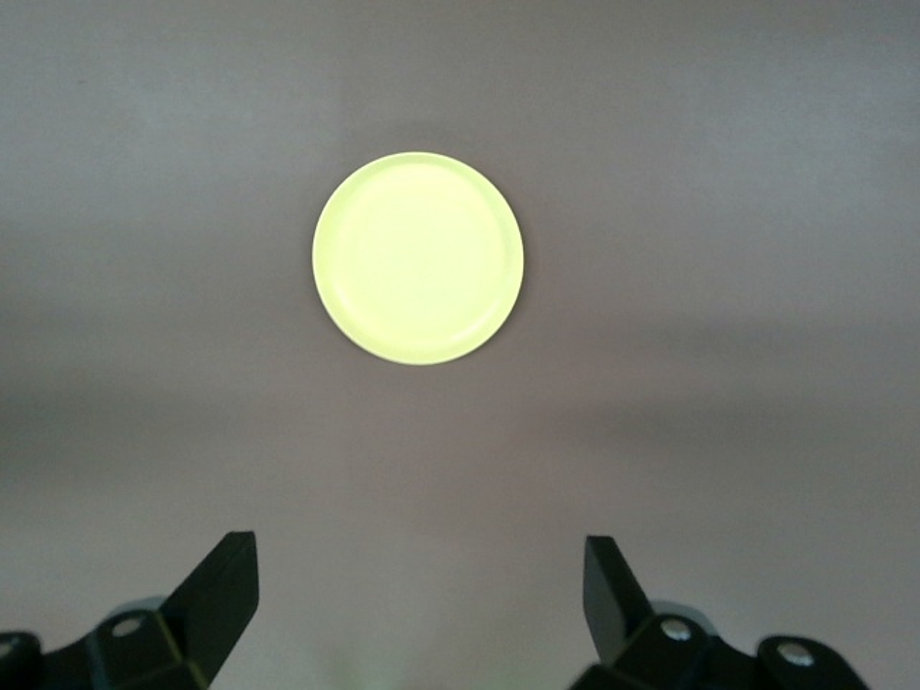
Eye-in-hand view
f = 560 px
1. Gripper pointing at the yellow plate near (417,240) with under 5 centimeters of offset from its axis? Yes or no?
no
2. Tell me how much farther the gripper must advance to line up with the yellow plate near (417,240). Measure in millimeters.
338 millimeters along the approach axis.
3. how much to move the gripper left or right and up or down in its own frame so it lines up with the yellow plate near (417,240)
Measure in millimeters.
Move the gripper 26 millimeters to the left and 114 millimeters up.
